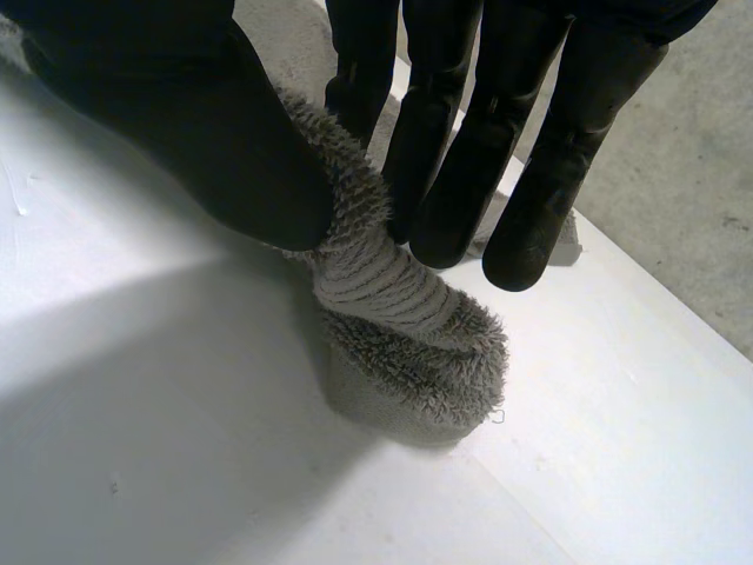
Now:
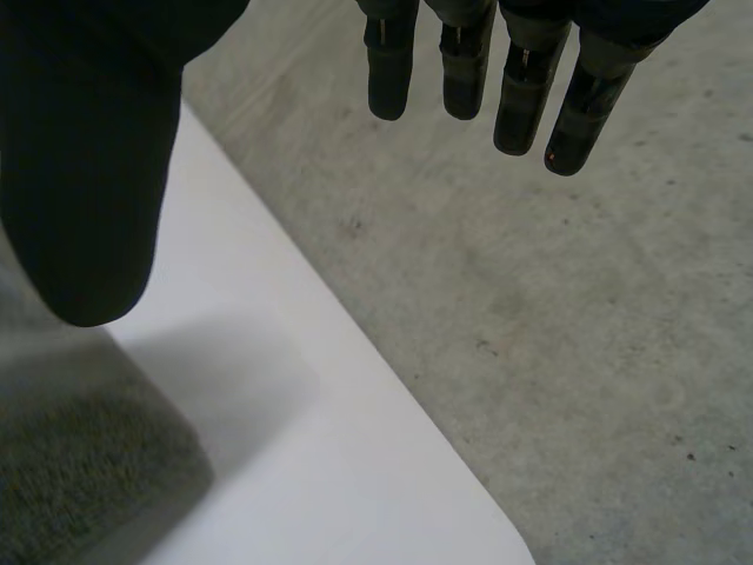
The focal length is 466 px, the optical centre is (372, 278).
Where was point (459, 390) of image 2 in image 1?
[707, 268]
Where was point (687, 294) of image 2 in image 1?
out of view
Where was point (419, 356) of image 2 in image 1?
[660, 243]
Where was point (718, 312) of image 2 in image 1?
out of view
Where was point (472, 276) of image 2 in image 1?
[712, 157]
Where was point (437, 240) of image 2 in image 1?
[668, 131]
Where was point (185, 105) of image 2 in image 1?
[407, 66]
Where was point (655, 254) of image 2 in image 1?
out of view
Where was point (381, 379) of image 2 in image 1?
[630, 266]
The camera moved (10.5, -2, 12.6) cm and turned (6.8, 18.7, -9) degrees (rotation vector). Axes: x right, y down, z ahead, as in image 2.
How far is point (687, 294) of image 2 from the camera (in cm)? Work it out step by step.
Same point in image 1: out of view, so can't triangulate
Depth ≈ 48.6 cm
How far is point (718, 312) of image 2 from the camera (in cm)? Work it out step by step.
Same point in image 1: out of view, so can't triangulate
Depth ≈ 48.1 cm
